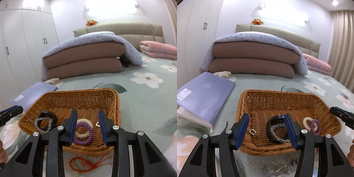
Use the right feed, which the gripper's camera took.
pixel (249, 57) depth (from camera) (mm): 519
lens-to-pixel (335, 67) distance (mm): 1516
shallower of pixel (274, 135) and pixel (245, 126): pixel (245, 126)
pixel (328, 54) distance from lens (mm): 1740
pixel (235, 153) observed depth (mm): 136
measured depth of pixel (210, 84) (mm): 293
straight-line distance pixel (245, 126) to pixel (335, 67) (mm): 2348
